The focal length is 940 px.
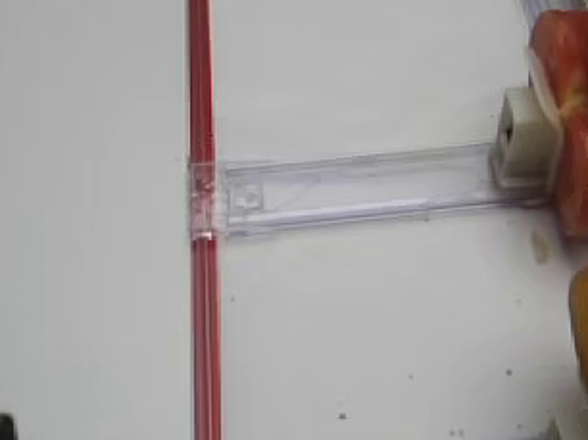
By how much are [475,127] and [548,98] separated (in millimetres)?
63

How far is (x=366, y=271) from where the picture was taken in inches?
15.12

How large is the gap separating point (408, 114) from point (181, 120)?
0.104 metres

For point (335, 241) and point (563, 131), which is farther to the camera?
point (335, 241)

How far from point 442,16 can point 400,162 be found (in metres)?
0.093

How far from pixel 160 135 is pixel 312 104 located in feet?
0.233

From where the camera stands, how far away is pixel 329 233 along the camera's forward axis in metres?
0.396

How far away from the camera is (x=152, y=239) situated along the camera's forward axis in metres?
0.401

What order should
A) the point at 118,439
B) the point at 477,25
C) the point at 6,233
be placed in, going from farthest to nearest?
the point at 477,25, the point at 6,233, the point at 118,439

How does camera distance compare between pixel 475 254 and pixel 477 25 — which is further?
pixel 477 25

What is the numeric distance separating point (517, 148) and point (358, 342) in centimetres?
10.1

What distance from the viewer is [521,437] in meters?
0.338

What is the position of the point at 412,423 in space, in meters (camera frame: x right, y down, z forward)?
(0.044, 0.075, 0.345)

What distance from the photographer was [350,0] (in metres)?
0.475

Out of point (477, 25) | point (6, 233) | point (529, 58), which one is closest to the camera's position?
point (529, 58)

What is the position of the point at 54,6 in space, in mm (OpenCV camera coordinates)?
(-121, -108, 489)

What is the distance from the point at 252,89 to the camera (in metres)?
0.446

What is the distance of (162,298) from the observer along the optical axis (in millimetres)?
384

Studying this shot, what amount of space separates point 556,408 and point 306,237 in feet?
0.402

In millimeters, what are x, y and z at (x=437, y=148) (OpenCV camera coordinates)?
(64, -32, 417)

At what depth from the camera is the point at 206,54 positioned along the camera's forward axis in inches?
18.13

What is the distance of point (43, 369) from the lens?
369mm

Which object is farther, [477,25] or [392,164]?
[477,25]
